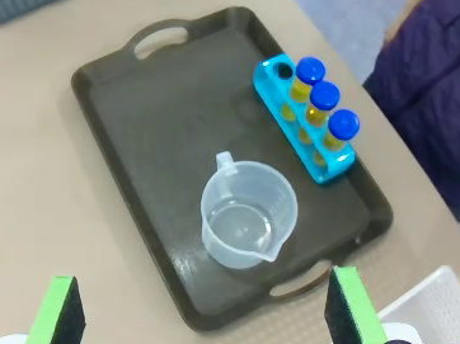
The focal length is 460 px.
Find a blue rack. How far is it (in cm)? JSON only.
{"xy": [275, 72], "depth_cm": 58.7}
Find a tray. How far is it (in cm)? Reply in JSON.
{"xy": [164, 111], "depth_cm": 61.7}
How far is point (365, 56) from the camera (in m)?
1.769
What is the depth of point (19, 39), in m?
0.675
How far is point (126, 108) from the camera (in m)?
0.620
